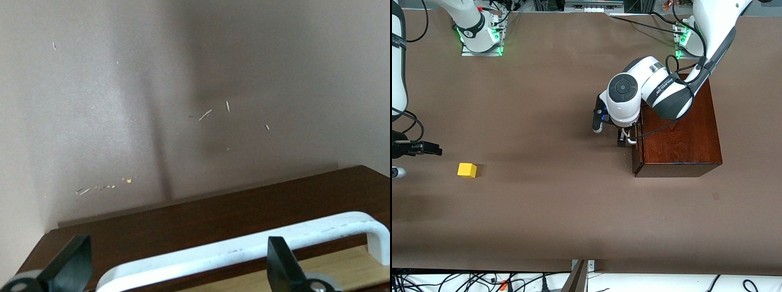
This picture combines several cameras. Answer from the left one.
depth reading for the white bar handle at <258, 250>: 17cm.
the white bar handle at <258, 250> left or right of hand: Right.
